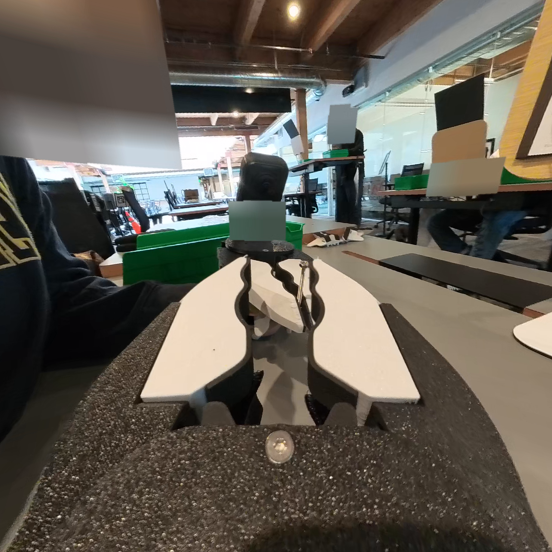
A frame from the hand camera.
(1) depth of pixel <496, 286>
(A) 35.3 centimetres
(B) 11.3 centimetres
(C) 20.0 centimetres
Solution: A
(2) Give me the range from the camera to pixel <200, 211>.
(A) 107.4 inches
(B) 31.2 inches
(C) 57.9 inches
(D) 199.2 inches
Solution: A
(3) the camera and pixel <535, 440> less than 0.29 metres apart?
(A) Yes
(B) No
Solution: A
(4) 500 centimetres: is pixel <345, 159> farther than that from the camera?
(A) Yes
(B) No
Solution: B
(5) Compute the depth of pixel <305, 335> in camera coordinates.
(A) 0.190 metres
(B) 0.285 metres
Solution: B
